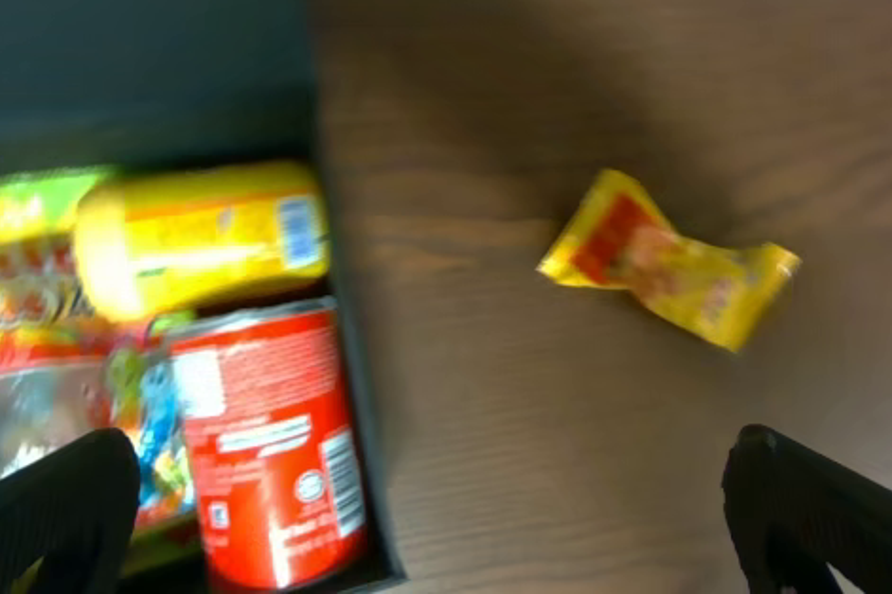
Tell me which way, left or right, the TCP should go for the packet at <707, 284>.
=> Right
My fingers vs the red can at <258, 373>: how far apart, left to right?
=> Left by 2.4 inches
Checking: how far is the red can from my camera right now?
=> 8.9 inches
Distance from the jaw tips to the packet at <707, 284> along the approach axis?
=> 8.0 inches
